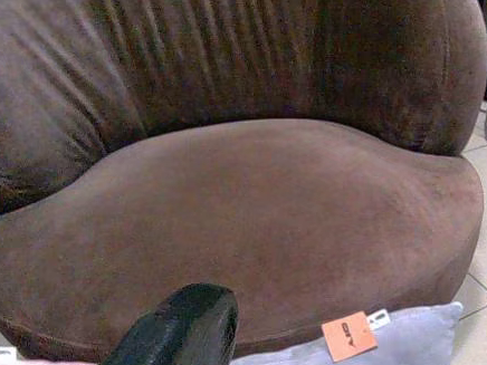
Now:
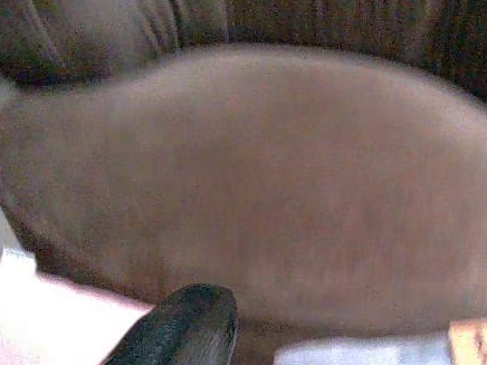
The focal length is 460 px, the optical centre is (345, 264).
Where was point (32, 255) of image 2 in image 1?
[14, 349]
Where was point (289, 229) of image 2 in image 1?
[199, 279]
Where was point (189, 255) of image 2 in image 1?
[127, 316]
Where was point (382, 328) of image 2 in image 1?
[285, 336]
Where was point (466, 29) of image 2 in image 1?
[334, 78]
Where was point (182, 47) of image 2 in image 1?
[107, 149]
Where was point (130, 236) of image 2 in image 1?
[81, 313]
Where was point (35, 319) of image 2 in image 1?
out of view
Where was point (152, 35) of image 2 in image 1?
[78, 148]
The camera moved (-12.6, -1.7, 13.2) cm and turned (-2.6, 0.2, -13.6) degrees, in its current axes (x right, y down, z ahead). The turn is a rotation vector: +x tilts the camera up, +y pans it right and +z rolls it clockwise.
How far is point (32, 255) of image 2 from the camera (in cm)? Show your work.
In image 1: (14, 349)
Lens distortion: small
Corrected for the turn = (14, 349) rotated by (2.6, -0.2, 13.6) degrees = (4, 248)
Parallax in x = 4 − 32 = -28 px
Pixels from centre = 4 − 345 = -341 px
Depth = (focal length × move right − pixels from centre × move ahead) ÷ parallax = (460 × (-12.6) − (-341) × 13.2) ÷ (-28) = (-5796 − (-4501.2)) ÷ (-28) = -1294.8 ÷ (-28) = 46.2 cm
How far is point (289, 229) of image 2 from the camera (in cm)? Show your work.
In image 1: (199, 279)
Lens distortion: small
Corrected for the turn = (199, 279) rotated by (2.6, -0.2, 13.6) degrees = (200, 223)
Parallax in x = 200 − 289 = -89 px
Pixels from centre = 200 − 345 = -145 px
Depth = (focal length × move right − pixels from centre × move ahead) ÷ parallax = (460 × (-12.6) − (-145) × 13.2) ÷ (-89) = (-5796 − (-1914)) ÷ (-89) = -3882 ÷ (-89) = 43.6 cm
